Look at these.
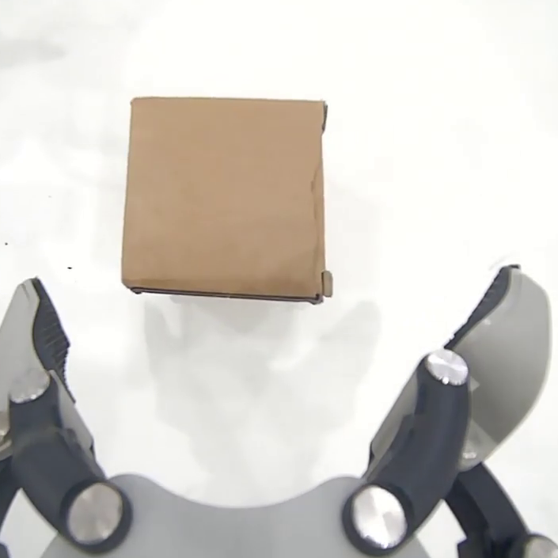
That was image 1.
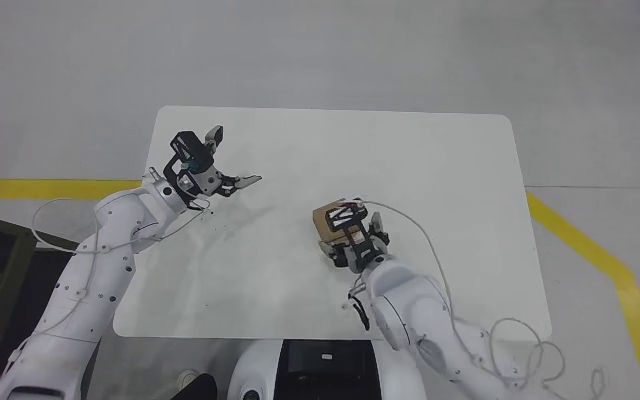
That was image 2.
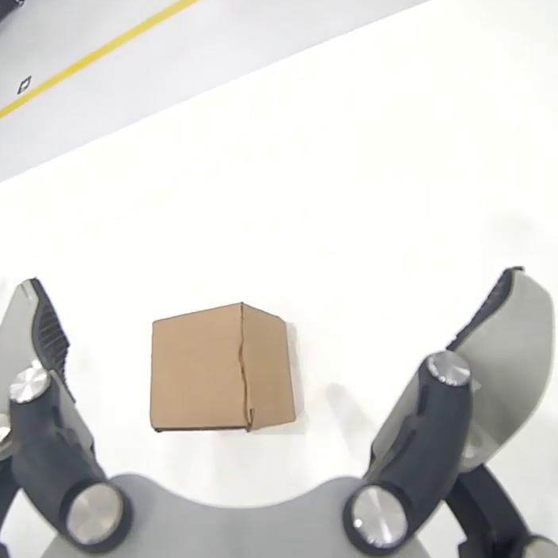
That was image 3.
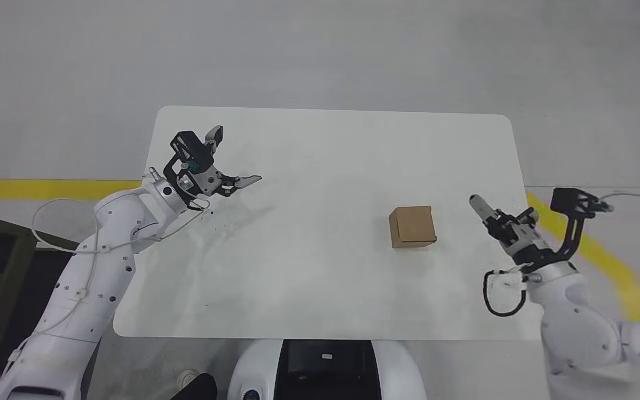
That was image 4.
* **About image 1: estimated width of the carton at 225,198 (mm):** 82
